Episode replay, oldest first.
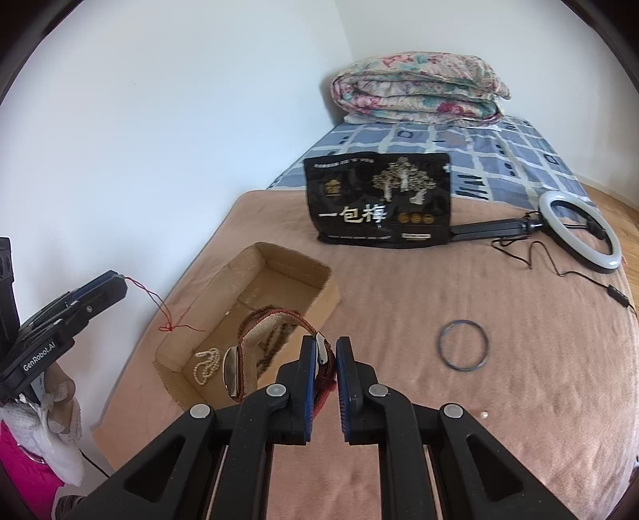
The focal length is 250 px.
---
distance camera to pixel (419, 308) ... 31.7 centimetres.
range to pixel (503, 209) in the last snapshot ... 39.0 centimetres.
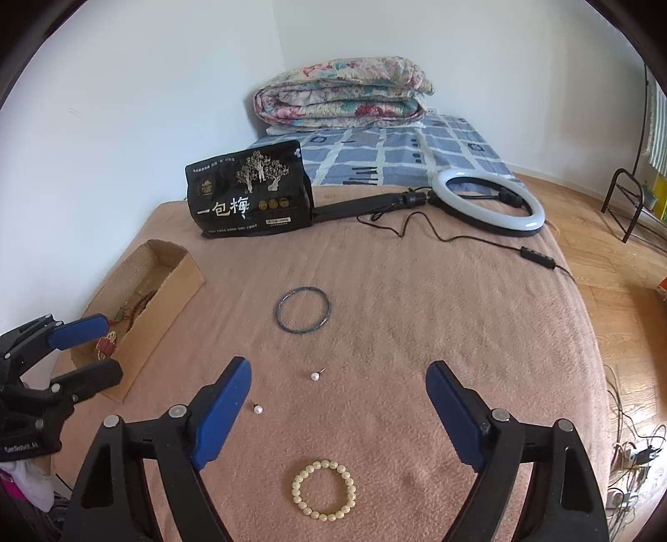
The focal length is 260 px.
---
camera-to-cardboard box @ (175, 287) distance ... 32.1 centimetres.
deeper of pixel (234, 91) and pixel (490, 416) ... Pixel (234, 91).
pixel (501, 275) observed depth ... 31.6 centimetres.
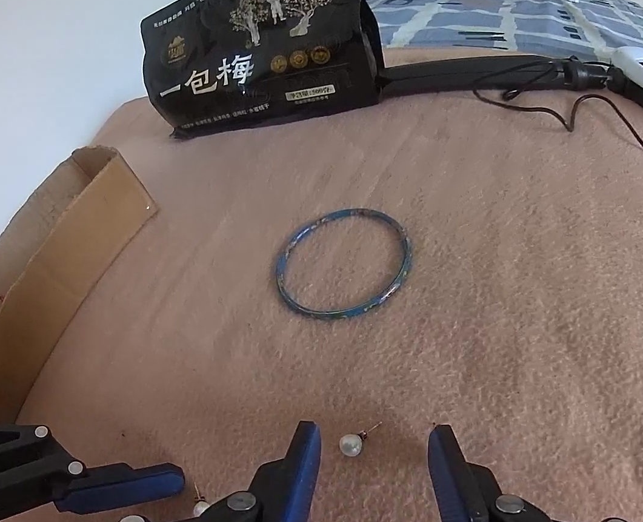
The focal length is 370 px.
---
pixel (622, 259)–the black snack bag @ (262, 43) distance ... 32.0 centimetres.
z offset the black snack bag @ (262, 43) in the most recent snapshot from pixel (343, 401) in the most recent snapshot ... 15.6 centimetres.
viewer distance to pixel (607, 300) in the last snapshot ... 13.0 centimetres.
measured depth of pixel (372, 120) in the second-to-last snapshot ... 89.1 centimetres.
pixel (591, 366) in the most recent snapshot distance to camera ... 11.5 centimetres.
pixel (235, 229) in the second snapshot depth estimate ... 44.6 centimetres.
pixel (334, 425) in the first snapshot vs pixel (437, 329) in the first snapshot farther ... Pixel (437, 329) in the first snapshot.
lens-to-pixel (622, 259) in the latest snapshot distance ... 14.1 centimetres.
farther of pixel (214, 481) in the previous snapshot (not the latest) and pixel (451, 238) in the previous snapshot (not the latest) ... Pixel (451, 238) in the previous snapshot (not the latest).
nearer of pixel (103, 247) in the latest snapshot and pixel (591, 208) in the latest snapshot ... Pixel (591, 208) in the latest snapshot.
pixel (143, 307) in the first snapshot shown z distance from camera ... 43.0 centimetres.
